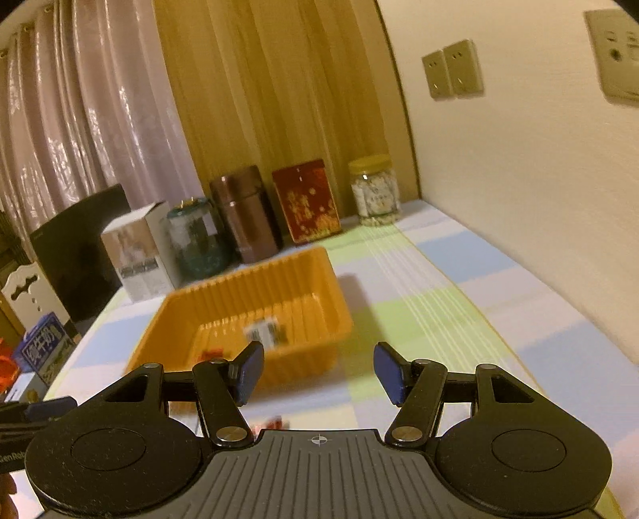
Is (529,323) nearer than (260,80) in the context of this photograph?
Yes

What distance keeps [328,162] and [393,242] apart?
250 mm

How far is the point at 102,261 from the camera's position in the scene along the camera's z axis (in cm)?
74.3

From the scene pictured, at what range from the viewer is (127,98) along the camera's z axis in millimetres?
1111

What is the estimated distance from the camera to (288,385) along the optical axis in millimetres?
308

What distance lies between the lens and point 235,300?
1.471 feet

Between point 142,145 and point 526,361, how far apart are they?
1.693 meters

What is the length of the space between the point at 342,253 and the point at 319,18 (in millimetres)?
533

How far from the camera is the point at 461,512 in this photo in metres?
0.034

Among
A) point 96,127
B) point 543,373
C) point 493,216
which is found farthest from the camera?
point 96,127

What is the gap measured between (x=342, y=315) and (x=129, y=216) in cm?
54.7

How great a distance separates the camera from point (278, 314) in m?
0.431

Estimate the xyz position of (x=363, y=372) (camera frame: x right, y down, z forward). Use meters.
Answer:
(0.047, 0.101, 0.300)

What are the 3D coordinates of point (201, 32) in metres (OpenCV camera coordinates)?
(-0.259, -0.537, 0.459)

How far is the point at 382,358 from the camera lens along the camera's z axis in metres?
0.116

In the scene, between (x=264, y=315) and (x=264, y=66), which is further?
(x=264, y=66)

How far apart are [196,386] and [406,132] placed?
2.308 feet

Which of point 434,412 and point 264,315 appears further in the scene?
point 264,315

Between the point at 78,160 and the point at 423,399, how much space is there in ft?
6.147

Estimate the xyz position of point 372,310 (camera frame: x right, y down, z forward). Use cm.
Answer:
(7.1, 4.5, 38.7)

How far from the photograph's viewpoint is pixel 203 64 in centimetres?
49.9

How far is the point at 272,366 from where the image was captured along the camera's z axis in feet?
0.944

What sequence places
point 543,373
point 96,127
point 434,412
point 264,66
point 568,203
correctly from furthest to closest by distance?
1. point 96,127
2. point 264,66
3. point 568,203
4. point 543,373
5. point 434,412
